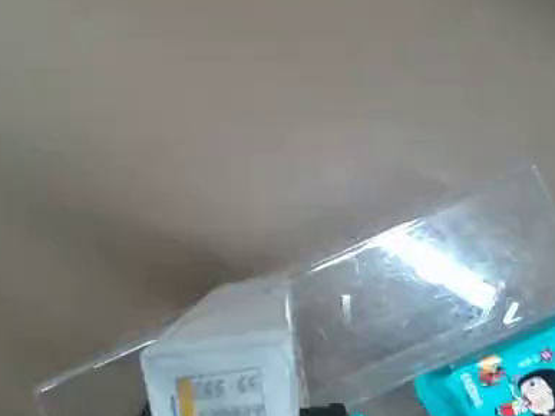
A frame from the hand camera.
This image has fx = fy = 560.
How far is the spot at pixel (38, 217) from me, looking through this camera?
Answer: About 43.6 centimetres.
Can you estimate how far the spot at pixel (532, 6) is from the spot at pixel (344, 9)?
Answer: Best guess: 14.6 centimetres.
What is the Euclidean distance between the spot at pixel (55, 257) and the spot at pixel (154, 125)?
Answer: About 13.0 centimetres.
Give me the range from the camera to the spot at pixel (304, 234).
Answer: That's 43.4 centimetres.
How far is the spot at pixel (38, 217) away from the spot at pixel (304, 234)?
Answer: 21.0 centimetres or so.
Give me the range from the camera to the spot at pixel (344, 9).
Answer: Maybe 44.0 centimetres.
